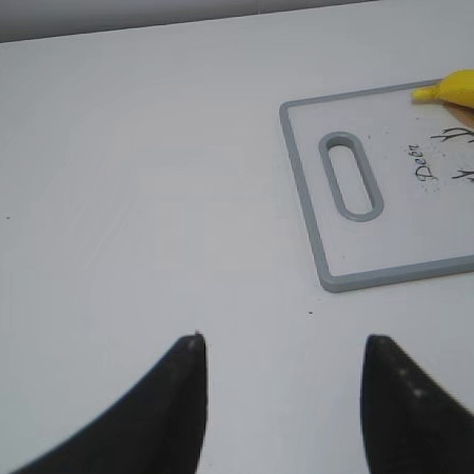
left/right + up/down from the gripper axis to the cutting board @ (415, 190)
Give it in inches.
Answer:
right by 4.6 inches / down by 1.8 inches
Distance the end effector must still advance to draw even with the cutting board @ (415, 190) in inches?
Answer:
12.9 inches
